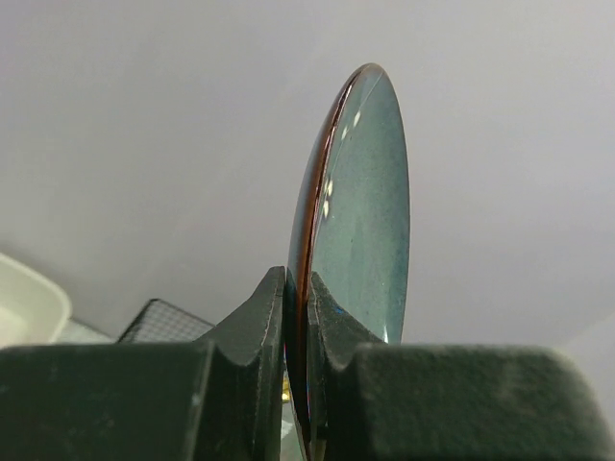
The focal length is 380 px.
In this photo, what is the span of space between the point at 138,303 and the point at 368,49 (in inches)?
21.87

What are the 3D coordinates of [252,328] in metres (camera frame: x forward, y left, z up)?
(0.087, 0.011, -0.022)

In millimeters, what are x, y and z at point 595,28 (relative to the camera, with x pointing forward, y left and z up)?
(464, -367, 256)

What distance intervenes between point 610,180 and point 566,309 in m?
0.271

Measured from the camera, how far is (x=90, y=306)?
66.9 centimetres

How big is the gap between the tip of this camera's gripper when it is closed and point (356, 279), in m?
0.084

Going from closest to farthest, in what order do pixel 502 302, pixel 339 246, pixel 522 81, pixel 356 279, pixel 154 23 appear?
pixel 339 246
pixel 356 279
pixel 154 23
pixel 522 81
pixel 502 302

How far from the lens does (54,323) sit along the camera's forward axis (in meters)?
0.589

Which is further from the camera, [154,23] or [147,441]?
[154,23]

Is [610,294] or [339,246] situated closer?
[339,246]

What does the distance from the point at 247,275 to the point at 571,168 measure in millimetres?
538

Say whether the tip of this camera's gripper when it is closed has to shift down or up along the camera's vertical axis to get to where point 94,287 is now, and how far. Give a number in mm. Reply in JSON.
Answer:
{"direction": "down", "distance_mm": 75}

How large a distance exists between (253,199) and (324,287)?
1.567 ft

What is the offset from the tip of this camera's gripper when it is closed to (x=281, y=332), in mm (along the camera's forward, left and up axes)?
(-40, 4, -11)

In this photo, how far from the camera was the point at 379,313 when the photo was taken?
0.261 metres

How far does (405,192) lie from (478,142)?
1.143 ft

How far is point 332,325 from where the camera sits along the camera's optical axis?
9.0 cm

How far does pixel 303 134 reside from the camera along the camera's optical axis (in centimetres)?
53.9

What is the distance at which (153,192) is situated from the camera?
57.2cm

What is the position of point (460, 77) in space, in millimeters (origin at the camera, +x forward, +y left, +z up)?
(495, -213, 208)

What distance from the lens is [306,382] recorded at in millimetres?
107

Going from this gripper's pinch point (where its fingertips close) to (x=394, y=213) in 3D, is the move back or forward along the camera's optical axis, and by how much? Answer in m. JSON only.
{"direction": "forward", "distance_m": 0.110}

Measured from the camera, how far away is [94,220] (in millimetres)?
587

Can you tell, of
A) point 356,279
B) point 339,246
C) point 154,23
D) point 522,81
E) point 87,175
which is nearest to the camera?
point 339,246

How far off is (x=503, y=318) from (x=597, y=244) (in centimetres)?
20.2

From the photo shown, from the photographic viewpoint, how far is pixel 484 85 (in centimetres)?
50.1

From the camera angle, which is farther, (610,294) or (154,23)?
(610,294)
